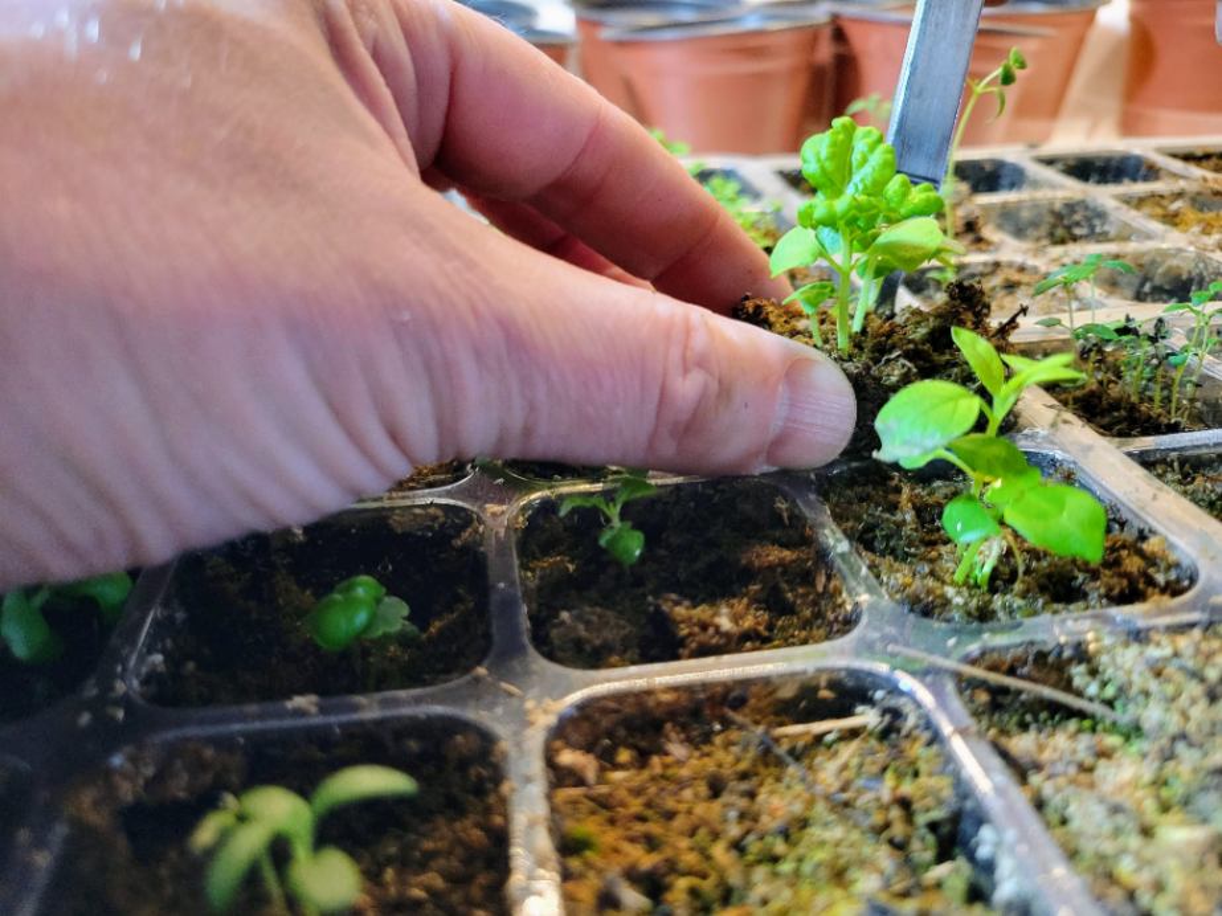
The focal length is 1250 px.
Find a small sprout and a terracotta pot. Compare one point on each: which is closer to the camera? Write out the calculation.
Small sprout: at (990, 462), depth ≈ 19.4 cm
Terracotta pot: at (726, 80), depth ≈ 50.9 cm
Depths: 19.4 < 50.9
Closer: small sprout
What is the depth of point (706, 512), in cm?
23.8
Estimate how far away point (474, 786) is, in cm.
18.3
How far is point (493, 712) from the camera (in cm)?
18.8
